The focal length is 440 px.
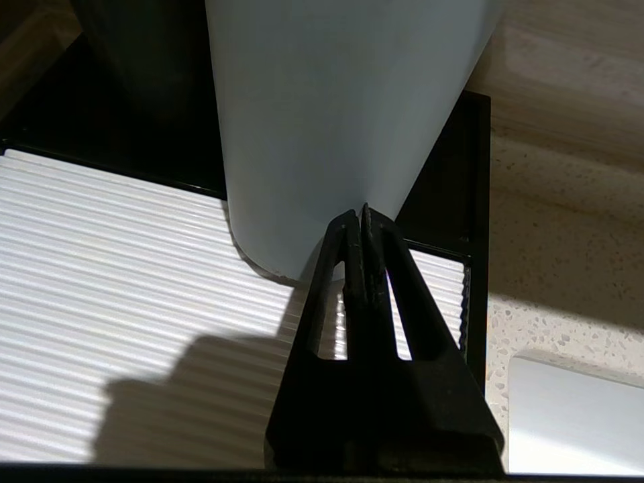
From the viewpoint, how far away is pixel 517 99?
0.245m

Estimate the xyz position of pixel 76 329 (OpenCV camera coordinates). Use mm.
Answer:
(-81, 29, 143)

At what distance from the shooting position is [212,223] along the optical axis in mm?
171

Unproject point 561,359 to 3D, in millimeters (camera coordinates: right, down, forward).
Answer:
(132, 65, 236)

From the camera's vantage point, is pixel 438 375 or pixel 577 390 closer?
pixel 438 375

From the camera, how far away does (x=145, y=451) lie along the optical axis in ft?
0.420

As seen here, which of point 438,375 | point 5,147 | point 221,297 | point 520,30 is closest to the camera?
point 438,375

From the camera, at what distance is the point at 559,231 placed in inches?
10.68

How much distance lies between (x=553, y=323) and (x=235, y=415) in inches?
7.51

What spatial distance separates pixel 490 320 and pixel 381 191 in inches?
5.81

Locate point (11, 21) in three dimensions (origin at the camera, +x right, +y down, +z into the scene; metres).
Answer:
(-0.176, -0.125, 0.247)

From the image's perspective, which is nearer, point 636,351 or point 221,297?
point 221,297

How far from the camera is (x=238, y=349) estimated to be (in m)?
0.146

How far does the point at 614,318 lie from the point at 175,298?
9.48 inches

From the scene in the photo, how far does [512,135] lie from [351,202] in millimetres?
179

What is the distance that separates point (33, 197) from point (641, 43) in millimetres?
280

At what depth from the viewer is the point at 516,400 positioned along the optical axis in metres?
0.229

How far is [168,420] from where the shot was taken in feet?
0.434

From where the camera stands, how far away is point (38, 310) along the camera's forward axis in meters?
0.145

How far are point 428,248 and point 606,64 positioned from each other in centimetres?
14.2

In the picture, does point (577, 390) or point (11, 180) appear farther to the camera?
point (577, 390)

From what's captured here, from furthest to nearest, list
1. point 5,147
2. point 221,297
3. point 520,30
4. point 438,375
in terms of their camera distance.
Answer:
point 520,30 > point 5,147 > point 221,297 > point 438,375

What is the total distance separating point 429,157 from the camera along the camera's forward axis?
8.27 inches
